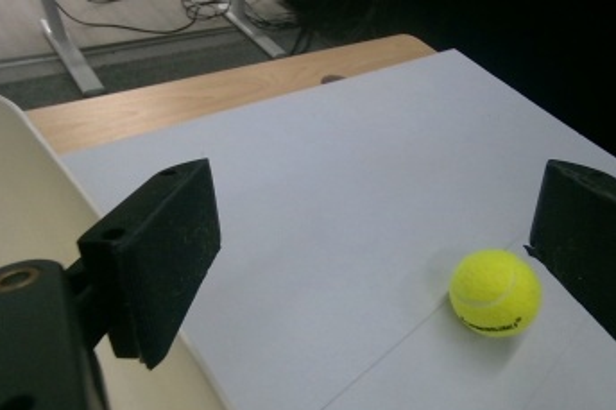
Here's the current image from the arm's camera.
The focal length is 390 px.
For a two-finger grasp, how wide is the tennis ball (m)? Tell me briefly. Best guess: 0.063 metres.
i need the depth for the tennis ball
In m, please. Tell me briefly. Approximately 0.274 metres.
